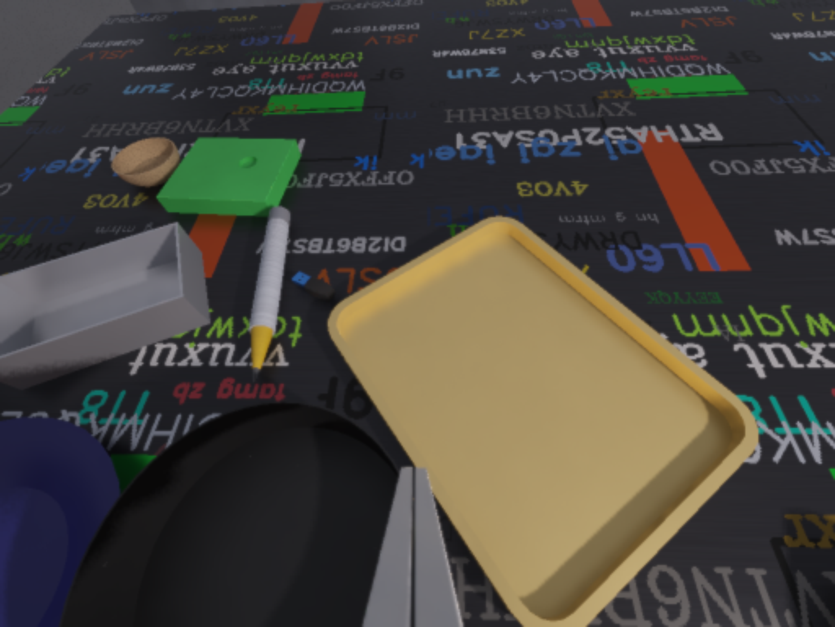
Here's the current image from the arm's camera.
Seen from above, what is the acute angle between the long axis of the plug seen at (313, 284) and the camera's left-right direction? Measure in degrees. 30
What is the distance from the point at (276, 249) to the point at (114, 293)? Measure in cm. 12.5
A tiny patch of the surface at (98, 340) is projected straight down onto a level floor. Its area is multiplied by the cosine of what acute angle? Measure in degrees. 90
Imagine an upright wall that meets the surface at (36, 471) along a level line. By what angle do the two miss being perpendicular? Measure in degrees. 26
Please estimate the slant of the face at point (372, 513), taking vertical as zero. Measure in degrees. 90
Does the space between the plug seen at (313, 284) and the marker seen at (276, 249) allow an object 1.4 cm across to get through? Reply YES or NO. NO
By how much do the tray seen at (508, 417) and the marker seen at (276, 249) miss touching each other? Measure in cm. 3.7
